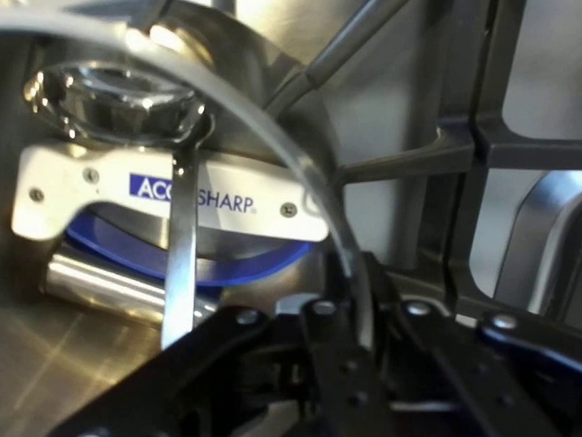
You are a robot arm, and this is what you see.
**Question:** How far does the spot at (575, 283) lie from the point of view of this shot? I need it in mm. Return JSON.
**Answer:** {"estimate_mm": 303}

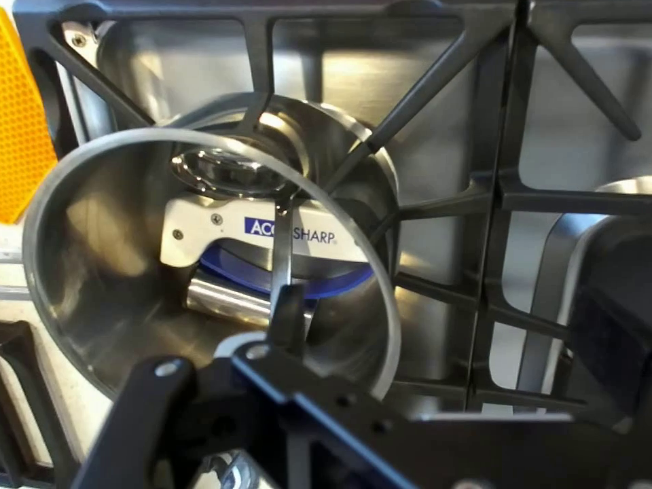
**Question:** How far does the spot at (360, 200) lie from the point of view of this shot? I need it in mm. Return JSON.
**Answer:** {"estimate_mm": 250}

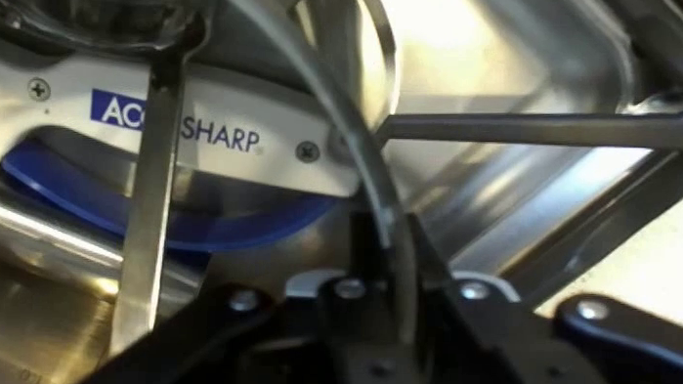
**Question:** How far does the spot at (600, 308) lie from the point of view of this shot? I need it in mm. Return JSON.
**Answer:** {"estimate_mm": 127}

